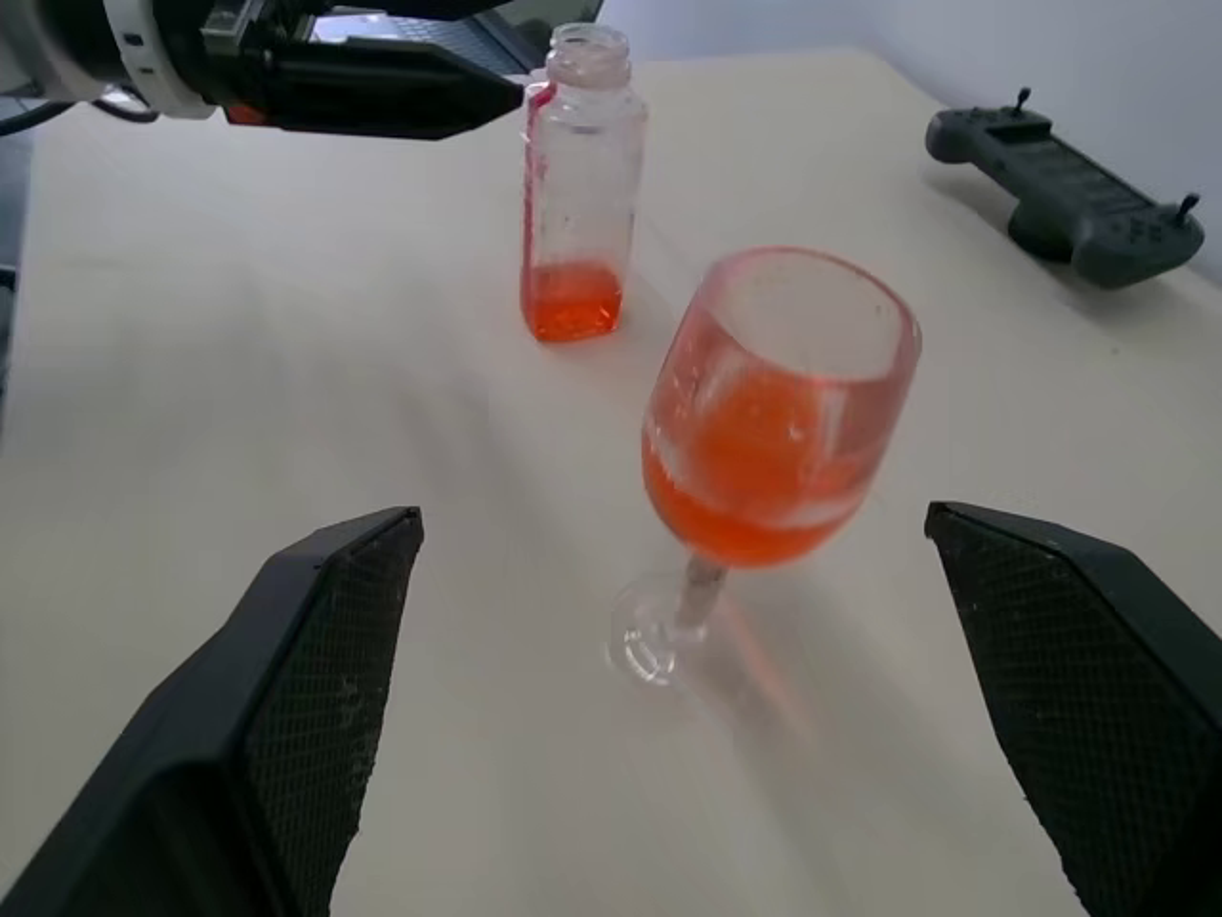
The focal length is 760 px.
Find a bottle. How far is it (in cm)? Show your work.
Location: (579, 193)
Opposite edges: (523, 180), (638, 184)
Size in the image = √((638 - 523)² + (184 - 180)²) = 115 px
Physical size ≈ 5.7 cm
Distance from the camera = focal length × physical size / size in the image = 760 × 5.7 / 115 = 37.7 cm
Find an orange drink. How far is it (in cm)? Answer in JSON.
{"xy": [749, 501], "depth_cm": 21.0}
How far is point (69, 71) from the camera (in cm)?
26.2
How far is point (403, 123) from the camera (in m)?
0.28
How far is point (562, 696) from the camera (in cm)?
29.8
